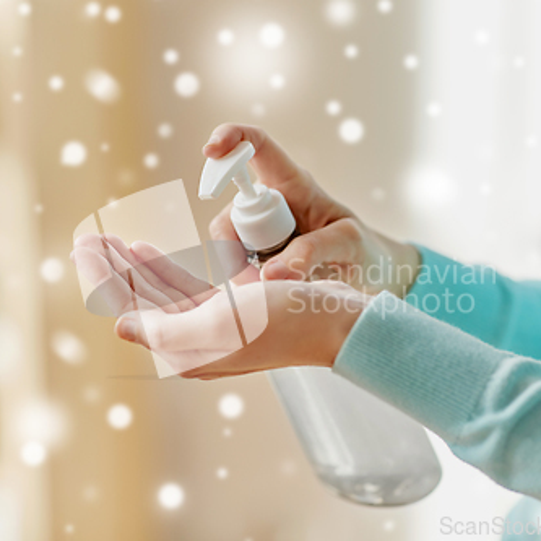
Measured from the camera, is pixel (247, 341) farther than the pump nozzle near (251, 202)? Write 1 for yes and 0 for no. 0
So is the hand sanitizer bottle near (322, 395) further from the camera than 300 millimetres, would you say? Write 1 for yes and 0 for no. 1
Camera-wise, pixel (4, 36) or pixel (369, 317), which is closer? pixel (369, 317)
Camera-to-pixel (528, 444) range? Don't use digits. three hundred fifty-five millimetres
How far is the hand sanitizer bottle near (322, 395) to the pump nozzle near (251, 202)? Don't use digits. one hundred twelve millimetres
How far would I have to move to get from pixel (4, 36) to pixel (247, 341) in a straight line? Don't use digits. four hundred forty-two millimetres
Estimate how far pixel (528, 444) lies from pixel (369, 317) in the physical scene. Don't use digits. eighty-one millimetres
